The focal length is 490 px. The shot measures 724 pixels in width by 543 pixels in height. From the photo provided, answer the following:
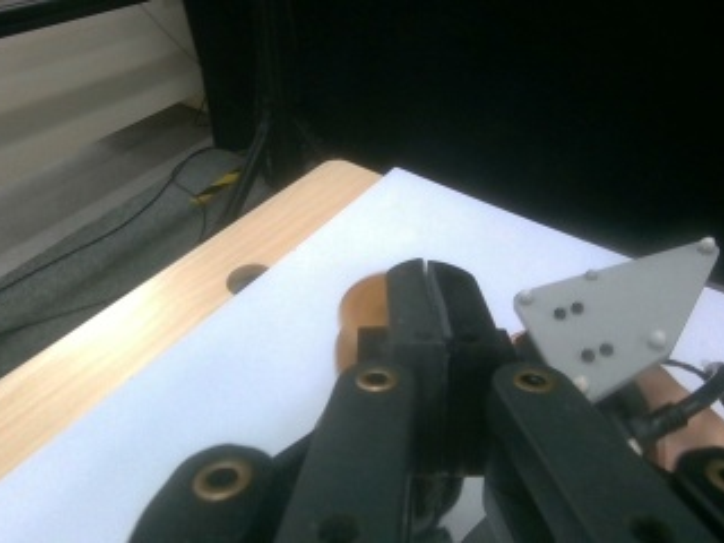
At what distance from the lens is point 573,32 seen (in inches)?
33.53

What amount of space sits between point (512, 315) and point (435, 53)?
76.1 cm

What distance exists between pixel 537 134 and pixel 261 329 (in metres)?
0.786

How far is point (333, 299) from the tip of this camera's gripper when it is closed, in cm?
36.2

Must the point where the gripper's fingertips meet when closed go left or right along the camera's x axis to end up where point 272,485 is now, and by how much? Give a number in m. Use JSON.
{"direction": "left", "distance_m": 0.024}

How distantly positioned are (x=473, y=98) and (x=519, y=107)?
0.333 ft

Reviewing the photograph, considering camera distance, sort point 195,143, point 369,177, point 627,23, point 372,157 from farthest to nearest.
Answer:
point 195,143, point 372,157, point 627,23, point 369,177

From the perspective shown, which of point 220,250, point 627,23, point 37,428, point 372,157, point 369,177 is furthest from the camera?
point 372,157

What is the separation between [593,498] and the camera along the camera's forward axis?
50 millimetres

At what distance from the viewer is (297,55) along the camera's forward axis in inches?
51.80

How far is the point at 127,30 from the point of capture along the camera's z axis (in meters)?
1.469

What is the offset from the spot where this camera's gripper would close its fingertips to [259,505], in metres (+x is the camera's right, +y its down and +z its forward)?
(-0.025, 0.018, -0.059)

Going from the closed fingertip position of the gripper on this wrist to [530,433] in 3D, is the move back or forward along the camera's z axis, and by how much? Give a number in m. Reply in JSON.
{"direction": "back", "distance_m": 0.053}

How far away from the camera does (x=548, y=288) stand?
19.0 cm

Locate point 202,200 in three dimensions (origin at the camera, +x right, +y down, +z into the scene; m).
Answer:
(-0.547, -0.245, 1.707)

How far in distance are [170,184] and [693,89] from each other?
157.2 cm

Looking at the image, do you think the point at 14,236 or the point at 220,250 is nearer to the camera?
the point at 220,250

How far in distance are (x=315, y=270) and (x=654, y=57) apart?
712 mm

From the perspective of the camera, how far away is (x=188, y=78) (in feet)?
5.689

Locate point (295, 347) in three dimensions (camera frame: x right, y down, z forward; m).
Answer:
(-0.058, 0.066, 0.430)

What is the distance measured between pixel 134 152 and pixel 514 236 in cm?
175.3

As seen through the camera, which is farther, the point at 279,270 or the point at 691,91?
the point at 691,91

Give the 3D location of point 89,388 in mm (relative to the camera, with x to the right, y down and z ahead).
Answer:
(-229, 98, 418)

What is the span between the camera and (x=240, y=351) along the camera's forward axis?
1.392 ft

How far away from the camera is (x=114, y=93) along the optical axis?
1510mm

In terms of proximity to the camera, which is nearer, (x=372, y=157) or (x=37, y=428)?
(x=37, y=428)

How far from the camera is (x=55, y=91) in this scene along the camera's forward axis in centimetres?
135.4
